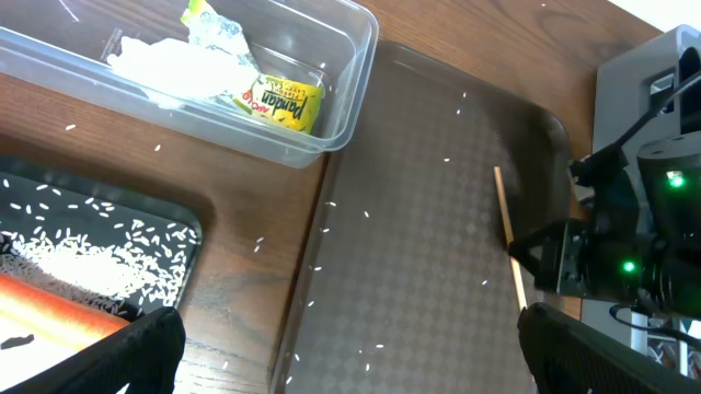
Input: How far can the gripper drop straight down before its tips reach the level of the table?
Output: approximately 239 millimetres
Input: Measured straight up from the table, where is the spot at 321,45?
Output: approximately 40 millimetres
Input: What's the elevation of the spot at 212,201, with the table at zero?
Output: approximately 0 millimetres
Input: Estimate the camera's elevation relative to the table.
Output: approximately 335 millimetres
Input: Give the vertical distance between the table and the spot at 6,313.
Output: approximately 21 millimetres
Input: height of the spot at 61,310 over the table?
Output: approximately 25 millimetres
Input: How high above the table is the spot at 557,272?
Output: approximately 99 millimetres
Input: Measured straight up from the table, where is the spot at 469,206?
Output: approximately 0 millimetres
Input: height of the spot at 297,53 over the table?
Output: approximately 17 millimetres
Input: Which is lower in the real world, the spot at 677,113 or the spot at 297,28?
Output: the spot at 297,28
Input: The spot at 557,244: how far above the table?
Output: approximately 99 millimetres
